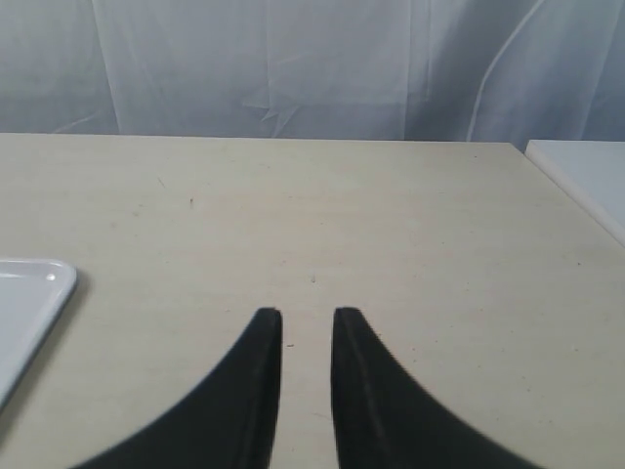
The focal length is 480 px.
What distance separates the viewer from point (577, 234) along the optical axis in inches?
20.12

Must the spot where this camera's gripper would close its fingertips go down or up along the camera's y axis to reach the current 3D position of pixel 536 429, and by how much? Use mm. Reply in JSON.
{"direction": "down", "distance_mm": 105}

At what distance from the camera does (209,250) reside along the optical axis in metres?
0.46

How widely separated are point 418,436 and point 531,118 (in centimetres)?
83.2

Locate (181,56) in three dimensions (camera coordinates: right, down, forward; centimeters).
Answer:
(-19.8, -24.3, 74.4)

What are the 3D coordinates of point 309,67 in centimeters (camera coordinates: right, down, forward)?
(-0.2, -22.8, 75.2)

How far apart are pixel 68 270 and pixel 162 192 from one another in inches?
6.31

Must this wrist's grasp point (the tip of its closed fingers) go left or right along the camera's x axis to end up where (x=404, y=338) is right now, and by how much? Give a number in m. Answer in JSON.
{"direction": "right", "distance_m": 0.073}

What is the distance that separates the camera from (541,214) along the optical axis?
0.54m

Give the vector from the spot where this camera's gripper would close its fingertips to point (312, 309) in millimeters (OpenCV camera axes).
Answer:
(2, 46, 274)

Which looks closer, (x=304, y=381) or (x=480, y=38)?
(x=304, y=381)

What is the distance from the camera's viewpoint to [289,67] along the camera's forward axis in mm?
752

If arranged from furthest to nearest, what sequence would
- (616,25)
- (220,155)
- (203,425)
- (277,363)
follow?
(616,25) → (220,155) → (277,363) → (203,425)

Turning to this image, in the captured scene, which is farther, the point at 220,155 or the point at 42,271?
the point at 220,155

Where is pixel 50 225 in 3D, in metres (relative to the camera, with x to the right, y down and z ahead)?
(-0.257, 0.011, 0.479)

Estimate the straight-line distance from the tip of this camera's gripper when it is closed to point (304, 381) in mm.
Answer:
228

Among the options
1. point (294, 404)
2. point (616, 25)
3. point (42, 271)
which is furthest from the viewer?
point (616, 25)

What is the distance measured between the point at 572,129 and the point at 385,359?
33.51 inches

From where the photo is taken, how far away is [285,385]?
0.33m

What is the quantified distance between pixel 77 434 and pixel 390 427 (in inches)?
11.31

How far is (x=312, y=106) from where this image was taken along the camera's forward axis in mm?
784

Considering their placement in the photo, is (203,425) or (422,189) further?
(422,189)

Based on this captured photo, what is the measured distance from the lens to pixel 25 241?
17.86 inches

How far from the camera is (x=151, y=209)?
0.51 meters

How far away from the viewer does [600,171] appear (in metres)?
0.61

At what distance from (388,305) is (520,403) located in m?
0.12

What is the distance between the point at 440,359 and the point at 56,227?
0.38 m
